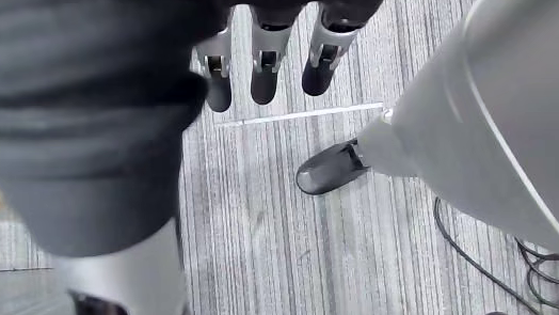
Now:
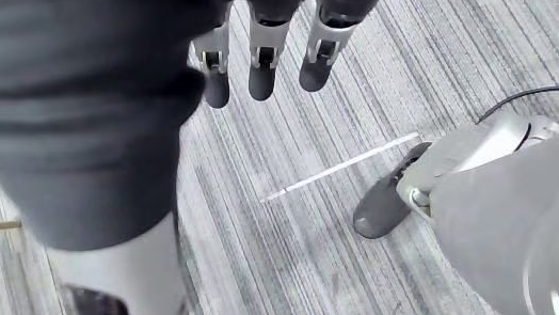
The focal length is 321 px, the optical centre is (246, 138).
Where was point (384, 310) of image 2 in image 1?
[293, 253]
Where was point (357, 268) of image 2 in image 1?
[283, 211]
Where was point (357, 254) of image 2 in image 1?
[288, 199]
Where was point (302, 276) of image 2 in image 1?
[231, 205]
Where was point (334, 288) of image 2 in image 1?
[256, 223]
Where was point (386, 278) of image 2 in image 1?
[306, 226]
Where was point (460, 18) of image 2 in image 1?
[461, 7]
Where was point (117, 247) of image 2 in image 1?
on the gripper
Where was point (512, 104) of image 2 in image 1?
hidden
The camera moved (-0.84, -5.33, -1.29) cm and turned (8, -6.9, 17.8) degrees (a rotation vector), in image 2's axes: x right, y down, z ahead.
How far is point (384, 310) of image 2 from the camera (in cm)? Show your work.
Match in image 1: (293, 253)
Lens distortion: small
With the camera's turn undone = (293, 253) rotated by (-8, 6.9, -17.8) degrees = (381, 282)
Parallax in y = 282 - 310 = -28 px
Pixels from centre = 282 - 138 = 144 px
Depth = (focal length × move down - pixels from centre × move ahead) / parallax = (321 × (-5.33) - 144 × (-1.29)) / (-28) = (-1710.93 - (-185.76)) / (-28) = -1525.17 / (-28) = 54.5 cm
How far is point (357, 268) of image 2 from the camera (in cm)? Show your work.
Match in image 1: (283, 211)
Lens distortion: small
With the camera's turn undone = (283, 211) rotated by (-8, 6.9, -17.8) degrees = (354, 240)
Parallax in y = 240 - 268 = -28 px
Pixels from centre = 240 - 138 = 102 px
Depth = (focal length × move down - pixels from centre × move ahead) / parallax = (321 × (-5.33) - 102 × (-1.29)) / (-28) = (-1710.93 - (-131.58)) / (-28) = -1579.35 / (-28) = 56.4 cm
